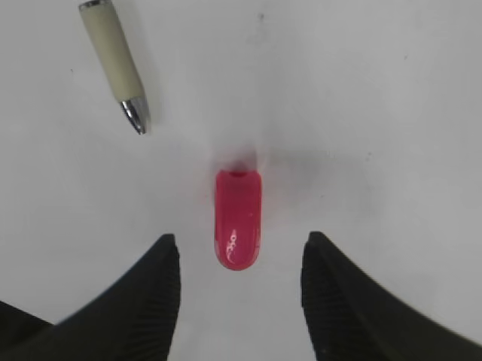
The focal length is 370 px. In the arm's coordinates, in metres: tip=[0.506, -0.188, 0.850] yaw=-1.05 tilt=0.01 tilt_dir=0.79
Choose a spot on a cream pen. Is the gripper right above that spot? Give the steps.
Cream pen: pixel (114, 60)
Spot straight below the gripper: (237, 194)
Gap right in the image ≈ -0.050 m
Gap up in the image ≈ 0.050 m
Image right, in the arm's axes = (cos(yaw), sin(yaw)) = (cos(-1.05), sin(-1.05)) = (0.498, -0.867)
Image up, in the arm's axes = (-sin(yaw), cos(yaw)) = (0.867, 0.498)
Move = gap right × image right + gap up × image up = -0.050 × (0.498, -0.867) + 0.050 × (0.867, 0.498) = (0.018, 0.068) m
Target = tip + move = (0.506, -0.188) + (0.018, 0.068) = (0.524, -0.120) m
Length of the move = √(0.018² + 0.068²) = 0.070 m
Lined up (within 0.02 m)? 0.070 ≥ 0.02, so no
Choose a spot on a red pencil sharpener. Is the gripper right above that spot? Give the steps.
Red pencil sharpener: pixel (239, 217)
Spot straight below the gripper: (237, 194)
Gap right in the image ≈ 0.000 m
Gap up in the image ≈ -0.007 m
Image right, in the arm's axes = (cos(yaw), sin(yaw)) = (cos(-1.05), sin(-1.05)) = (0.498, -0.867)
Image up, in the arm's axes = (-sin(yaw), cos(yaw)) = (0.867, 0.498)
Move = gap right × image right + gap up × image up = 0.000 × (0.498, -0.867) + (-0.007) × (0.867, 0.498) = (-0.006, -0.003) m
Target = tip + move = (0.506, -0.188) + (-0.006, -0.003) = (0.500, -0.191) m
Length of the move = √((-0.006)² + (-0.003)²) = 0.007 m
Lined up (within 0.02 m)? 0.007 < 0.02, so yes
